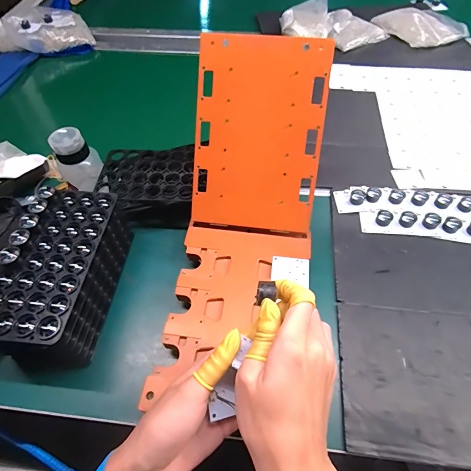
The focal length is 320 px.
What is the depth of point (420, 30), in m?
0.786
